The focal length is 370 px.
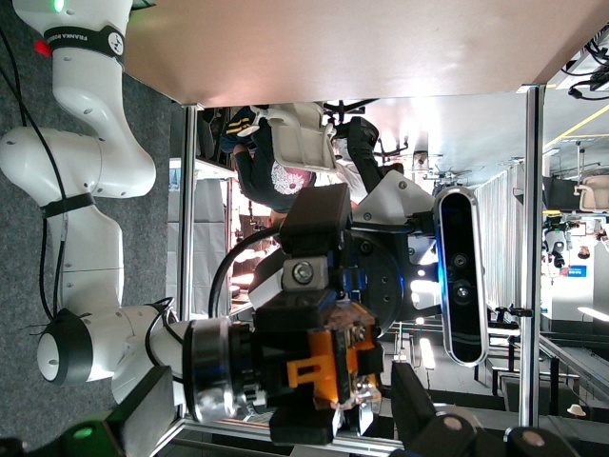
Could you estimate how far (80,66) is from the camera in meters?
0.640

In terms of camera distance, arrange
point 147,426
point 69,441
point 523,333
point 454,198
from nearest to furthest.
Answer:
point 69,441 → point 147,426 → point 454,198 → point 523,333

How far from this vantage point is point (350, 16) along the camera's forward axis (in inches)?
31.27

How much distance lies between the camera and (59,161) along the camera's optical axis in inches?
22.99

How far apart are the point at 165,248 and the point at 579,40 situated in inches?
56.13

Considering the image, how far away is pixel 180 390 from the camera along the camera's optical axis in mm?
472

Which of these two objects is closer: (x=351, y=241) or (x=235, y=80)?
(x=351, y=241)

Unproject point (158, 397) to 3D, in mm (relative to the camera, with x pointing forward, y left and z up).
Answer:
(136, 55, -61)

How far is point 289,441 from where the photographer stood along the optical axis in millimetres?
191

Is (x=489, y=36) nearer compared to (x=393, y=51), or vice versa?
(x=489, y=36)

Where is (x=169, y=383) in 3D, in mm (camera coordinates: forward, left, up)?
(148, 56, -61)

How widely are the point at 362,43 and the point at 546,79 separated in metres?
0.611

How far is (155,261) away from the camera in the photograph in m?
1.373

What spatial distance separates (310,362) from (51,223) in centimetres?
58.1

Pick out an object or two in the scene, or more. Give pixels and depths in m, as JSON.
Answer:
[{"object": "switch", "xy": [328, 372], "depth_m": 0.185}]

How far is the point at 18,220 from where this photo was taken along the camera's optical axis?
2.682 feet

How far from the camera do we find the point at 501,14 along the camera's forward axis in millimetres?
778

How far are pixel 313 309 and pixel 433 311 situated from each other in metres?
0.133
